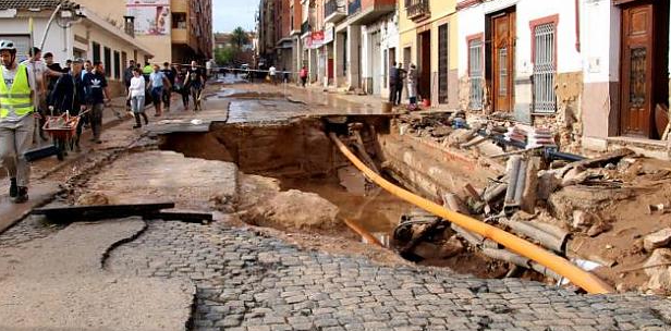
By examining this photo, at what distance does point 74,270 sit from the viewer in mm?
4801

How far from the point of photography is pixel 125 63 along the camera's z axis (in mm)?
35726

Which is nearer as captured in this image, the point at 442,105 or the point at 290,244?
the point at 290,244

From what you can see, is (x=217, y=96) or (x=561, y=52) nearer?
(x=561, y=52)

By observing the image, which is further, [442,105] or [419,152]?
[442,105]

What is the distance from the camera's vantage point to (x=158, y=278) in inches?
183

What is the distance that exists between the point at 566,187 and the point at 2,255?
6.37m

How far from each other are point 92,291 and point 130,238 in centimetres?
151

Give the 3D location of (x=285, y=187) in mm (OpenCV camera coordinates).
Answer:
(-1114, 500, 15916)

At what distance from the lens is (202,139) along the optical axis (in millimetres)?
15429

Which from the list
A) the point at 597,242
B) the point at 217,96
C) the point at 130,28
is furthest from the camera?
the point at 130,28

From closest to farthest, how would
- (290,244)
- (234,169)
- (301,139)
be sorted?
(290,244)
(234,169)
(301,139)

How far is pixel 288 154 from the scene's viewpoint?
1727cm

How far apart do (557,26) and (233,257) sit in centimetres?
1155

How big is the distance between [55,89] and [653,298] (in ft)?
31.8

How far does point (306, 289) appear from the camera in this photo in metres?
4.58

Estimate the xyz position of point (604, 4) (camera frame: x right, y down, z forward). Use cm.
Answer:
(490, -293, 1307)

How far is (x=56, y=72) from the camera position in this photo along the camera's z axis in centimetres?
1061

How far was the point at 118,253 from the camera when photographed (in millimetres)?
5348

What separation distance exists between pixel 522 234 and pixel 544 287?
3.44 m

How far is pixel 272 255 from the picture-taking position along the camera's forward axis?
548 cm

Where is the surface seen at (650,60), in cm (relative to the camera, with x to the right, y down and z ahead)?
(535, -179, 1219)

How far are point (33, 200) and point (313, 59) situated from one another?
47.7m
